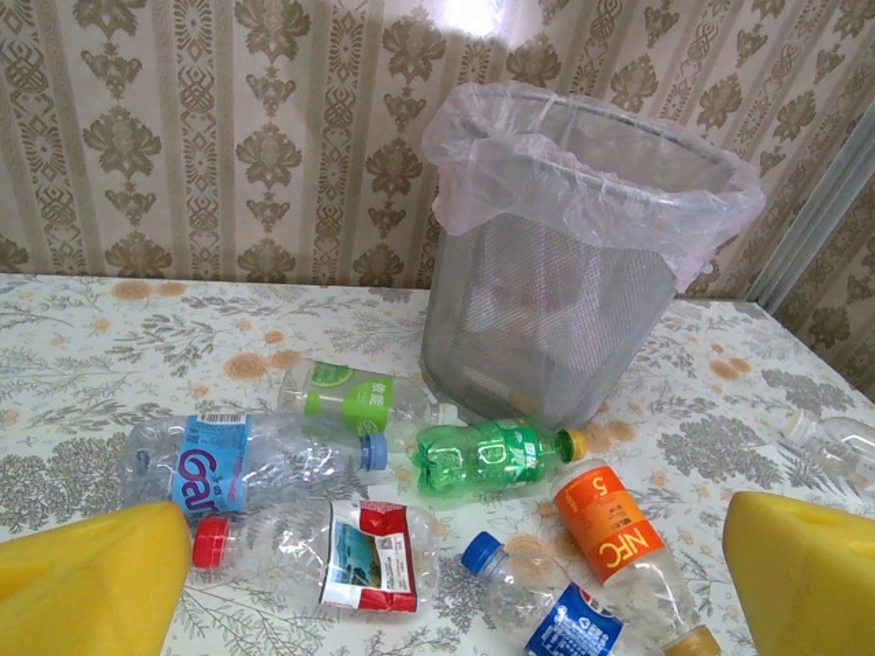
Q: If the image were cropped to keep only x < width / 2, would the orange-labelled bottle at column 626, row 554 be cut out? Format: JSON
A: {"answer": "yes"}
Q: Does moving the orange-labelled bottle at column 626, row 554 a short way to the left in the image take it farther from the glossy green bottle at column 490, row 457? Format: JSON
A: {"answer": "no"}
